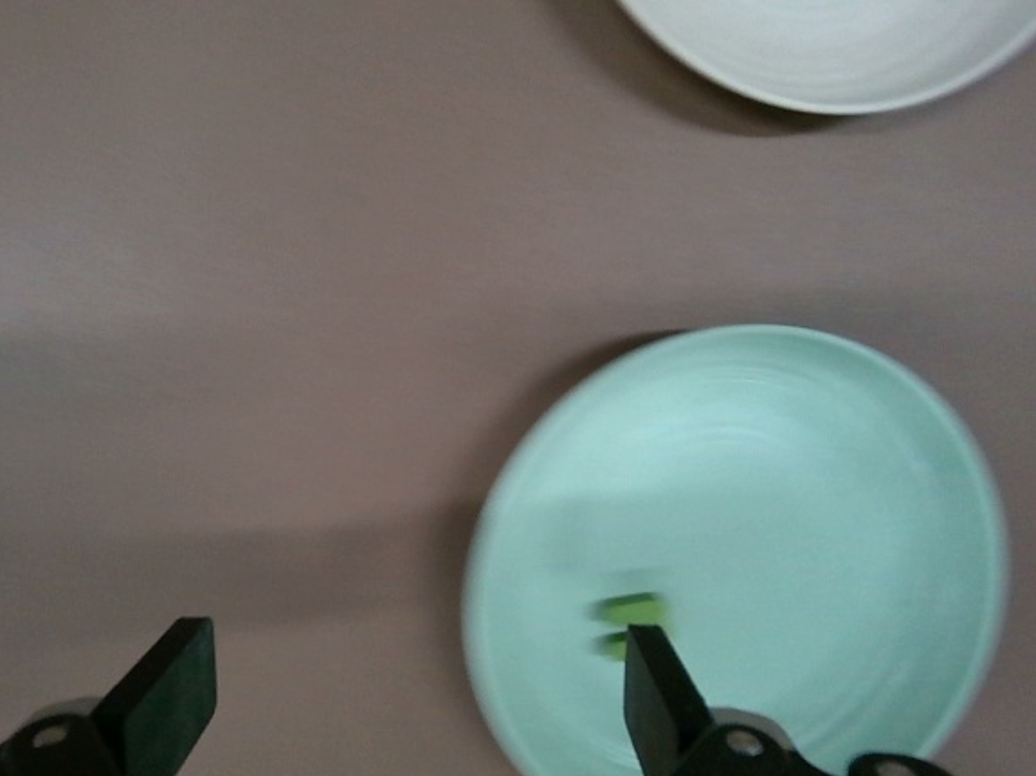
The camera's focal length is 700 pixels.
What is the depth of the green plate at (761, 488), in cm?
25.7
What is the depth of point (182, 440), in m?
0.243
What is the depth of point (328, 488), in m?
0.250
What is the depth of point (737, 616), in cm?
26.5
